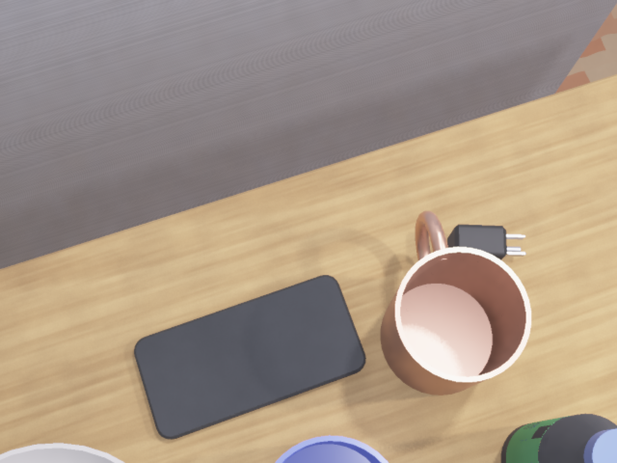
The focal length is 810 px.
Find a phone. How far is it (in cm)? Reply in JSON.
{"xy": [248, 356], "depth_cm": 57.0}
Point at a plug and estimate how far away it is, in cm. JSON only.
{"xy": [485, 239], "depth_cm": 56.8}
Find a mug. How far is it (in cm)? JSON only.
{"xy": [453, 316], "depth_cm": 58.3}
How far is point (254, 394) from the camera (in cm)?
56.3
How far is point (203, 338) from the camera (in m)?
0.57
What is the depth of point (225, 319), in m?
0.58
